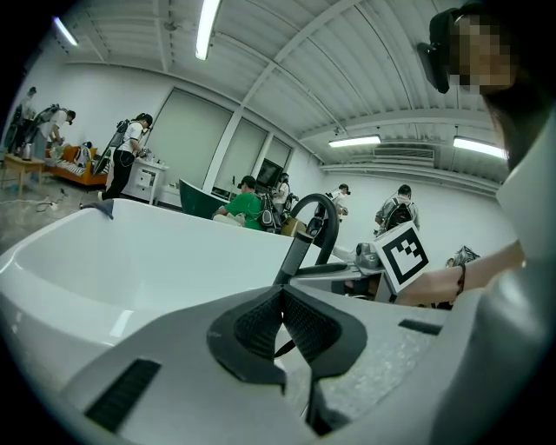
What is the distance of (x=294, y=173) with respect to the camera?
3.703 m

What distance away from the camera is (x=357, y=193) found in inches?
130.49

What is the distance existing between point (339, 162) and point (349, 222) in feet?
6.496

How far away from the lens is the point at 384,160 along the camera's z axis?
2.357 metres

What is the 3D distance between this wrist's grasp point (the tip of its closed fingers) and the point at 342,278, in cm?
9.0

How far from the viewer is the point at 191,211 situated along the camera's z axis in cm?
215.2

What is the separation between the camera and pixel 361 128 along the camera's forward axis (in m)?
2.073

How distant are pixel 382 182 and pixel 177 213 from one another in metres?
4.005

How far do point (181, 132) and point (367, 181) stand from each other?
4.746 m

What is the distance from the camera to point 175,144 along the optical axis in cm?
217.4

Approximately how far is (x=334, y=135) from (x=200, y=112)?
10.358ft

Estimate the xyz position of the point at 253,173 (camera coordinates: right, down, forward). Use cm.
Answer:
(-65.8, -122.2, 317.0)

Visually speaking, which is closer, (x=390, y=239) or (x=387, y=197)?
(x=390, y=239)

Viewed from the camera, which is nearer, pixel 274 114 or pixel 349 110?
pixel 349 110

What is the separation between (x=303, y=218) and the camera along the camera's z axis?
4192mm

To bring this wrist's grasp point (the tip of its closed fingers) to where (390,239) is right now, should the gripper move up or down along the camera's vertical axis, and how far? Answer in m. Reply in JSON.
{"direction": "up", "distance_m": 0.031}

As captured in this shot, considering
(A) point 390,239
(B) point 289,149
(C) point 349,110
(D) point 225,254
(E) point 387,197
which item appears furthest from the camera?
(B) point 289,149

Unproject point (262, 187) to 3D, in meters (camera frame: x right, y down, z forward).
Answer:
(-0.456, -0.951, 3.540)

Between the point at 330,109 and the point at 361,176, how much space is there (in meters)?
2.059

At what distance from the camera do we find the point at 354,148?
2.854 meters

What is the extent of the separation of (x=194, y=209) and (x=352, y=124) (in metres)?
3.358

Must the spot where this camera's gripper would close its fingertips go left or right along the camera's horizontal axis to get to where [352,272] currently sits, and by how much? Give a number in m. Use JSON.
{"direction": "right", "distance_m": 0.095}

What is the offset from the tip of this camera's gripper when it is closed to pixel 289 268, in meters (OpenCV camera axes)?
(0.008, 0.018, 0.085)

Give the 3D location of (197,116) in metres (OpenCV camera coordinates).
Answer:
(-1.837, -2.382, 2.190)

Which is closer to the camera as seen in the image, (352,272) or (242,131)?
(352,272)

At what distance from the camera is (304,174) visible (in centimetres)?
389.6

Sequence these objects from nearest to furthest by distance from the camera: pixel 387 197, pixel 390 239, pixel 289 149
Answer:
pixel 390 239, pixel 387 197, pixel 289 149
